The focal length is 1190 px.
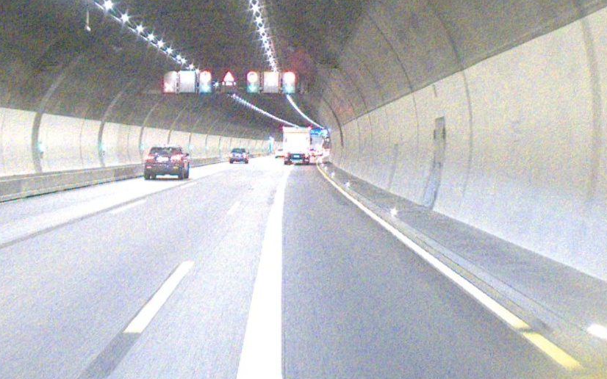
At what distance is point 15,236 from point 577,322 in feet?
41.9

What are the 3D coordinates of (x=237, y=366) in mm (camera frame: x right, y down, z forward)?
(-467, 1194, 8464)

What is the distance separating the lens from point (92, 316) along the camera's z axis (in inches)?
430

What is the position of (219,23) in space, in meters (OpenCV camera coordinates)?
(-4.82, -9.07, 67.67)

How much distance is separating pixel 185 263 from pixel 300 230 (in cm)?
654

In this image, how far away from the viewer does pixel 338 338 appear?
970 centimetres

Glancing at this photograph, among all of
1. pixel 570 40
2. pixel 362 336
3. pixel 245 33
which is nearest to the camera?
pixel 362 336

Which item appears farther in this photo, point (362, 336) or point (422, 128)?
point (422, 128)

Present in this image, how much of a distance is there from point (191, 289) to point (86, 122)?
6298 cm

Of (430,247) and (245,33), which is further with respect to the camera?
(245,33)

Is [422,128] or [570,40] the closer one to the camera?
[570,40]

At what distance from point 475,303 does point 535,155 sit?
6942 millimetres

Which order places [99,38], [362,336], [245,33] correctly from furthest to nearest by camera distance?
[245,33]
[99,38]
[362,336]

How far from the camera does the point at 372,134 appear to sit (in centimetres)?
5418

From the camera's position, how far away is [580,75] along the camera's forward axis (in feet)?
50.8

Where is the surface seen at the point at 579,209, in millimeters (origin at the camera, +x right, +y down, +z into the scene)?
(3545, 242, 15230)

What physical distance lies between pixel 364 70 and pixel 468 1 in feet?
82.1

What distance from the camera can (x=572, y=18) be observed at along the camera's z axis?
15.2m

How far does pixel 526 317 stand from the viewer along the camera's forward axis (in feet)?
36.1

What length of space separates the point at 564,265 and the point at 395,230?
25.8 feet

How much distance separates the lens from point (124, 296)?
1241 cm

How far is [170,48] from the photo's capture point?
7592 centimetres

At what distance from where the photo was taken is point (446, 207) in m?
26.6
